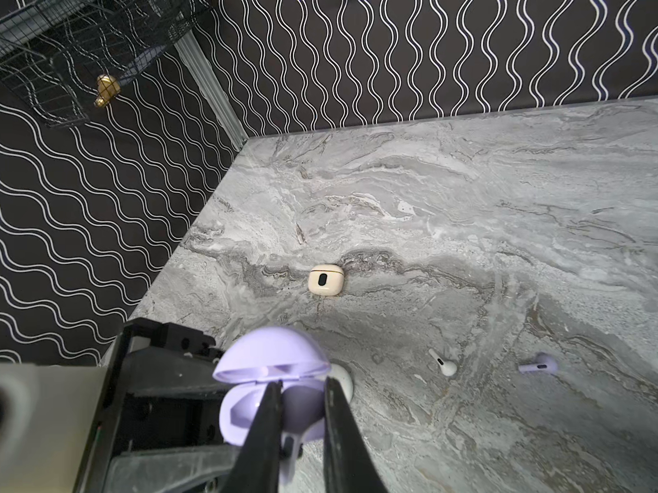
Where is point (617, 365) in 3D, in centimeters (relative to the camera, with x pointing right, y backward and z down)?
(27.3, -29.6, 10.6)

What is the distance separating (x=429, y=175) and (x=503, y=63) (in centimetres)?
22.7

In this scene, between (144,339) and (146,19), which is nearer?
(144,339)

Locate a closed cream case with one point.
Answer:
[325, 279]

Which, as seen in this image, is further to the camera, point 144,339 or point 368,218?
point 368,218

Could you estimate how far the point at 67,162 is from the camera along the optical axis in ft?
1.440

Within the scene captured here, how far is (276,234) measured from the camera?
1.706 feet

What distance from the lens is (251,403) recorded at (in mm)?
110

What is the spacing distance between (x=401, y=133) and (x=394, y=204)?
18.5cm

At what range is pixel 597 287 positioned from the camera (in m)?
0.337

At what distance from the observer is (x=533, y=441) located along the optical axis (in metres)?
0.279

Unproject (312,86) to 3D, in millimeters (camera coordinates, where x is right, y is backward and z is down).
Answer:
(-41, -639, -353)

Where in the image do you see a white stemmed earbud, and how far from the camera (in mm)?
(443, 362), 321 mm

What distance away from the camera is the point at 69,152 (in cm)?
44.1

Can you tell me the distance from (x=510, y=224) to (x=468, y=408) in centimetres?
23.8

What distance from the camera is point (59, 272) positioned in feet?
1.461

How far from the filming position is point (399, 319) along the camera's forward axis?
1.221 ft

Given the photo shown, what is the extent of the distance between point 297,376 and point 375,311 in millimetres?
291

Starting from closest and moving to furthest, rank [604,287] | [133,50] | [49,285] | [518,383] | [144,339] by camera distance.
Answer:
[144,339], [518,383], [604,287], [49,285], [133,50]
